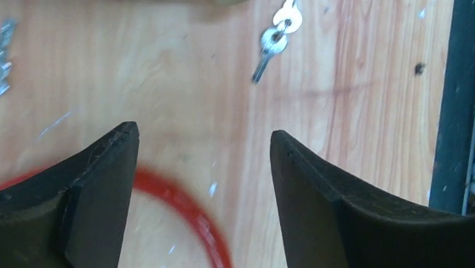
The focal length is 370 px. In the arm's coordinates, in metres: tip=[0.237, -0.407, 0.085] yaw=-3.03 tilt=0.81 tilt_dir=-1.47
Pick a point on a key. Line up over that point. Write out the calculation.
Key: pixel (274, 40)
Spot straight below the gripper: (204, 111)
Error right in the image ≈ 0.041 m
Error up in the image ≈ 0.043 m
Image right, in the arm's axes = (cos(yaw), sin(yaw)) = (cos(-3.03), sin(-3.03)) = (-0.994, -0.111)
Image up, in the arm's axes = (-sin(yaw), cos(yaw)) = (0.111, -0.994)
Move = error right × image right + error up × image up = 0.041 × (-0.994, -0.111) + 0.043 × (0.111, -0.994) = (-0.036, -0.047) m
Goal = tip + move = (0.237, -0.407) + (-0.036, -0.047) = (0.201, -0.454) m
Length of the move = √((-0.036)² + (-0.047)²) = 0.059 m
Lined up to begin with (within 0.02 m)? 0.059 ≥ 0.02, so no
